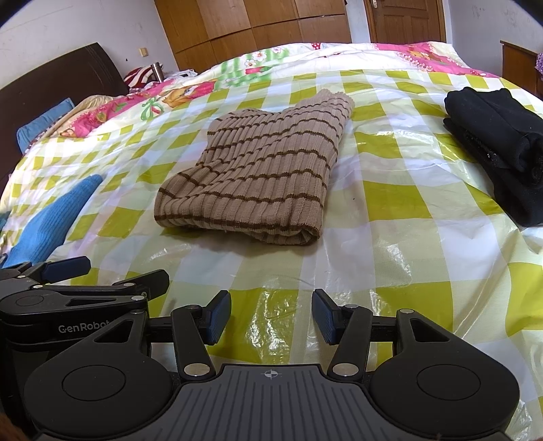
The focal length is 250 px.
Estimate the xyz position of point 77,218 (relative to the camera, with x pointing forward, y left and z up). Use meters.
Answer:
(0.350, 0.345, 0.028)

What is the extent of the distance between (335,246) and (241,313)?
86 millimetres

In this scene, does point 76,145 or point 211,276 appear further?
point 76,145

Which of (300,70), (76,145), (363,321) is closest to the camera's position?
(363,321)

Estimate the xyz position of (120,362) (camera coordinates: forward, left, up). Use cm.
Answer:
(5.2, 4.0, -3.4)

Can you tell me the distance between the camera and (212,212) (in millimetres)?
218

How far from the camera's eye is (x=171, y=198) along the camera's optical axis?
0.249 meters

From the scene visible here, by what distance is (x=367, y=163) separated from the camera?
25.2 cm

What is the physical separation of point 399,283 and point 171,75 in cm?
208.7

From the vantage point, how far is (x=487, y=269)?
0.135 metres

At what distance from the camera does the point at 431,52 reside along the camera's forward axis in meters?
0.685

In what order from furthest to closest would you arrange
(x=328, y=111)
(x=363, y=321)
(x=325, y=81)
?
(x=325, y=81), (x=328, y=111), (x=363, y=321)

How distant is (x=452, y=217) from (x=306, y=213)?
125mm

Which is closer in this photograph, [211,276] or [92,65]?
[211,276]

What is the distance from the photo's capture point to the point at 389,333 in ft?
0.272

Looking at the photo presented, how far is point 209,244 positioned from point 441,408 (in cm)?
21.7

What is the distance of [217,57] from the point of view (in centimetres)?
192.2

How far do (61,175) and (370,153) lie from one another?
0.848m

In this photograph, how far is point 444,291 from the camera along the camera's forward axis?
0.456 ft

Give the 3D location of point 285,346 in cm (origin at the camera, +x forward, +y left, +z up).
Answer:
(14.8, -0.8, -7.0)

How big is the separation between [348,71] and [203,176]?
1.498 ft

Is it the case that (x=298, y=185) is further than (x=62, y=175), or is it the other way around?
(x=62, y=175)

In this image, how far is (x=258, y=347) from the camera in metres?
0.152
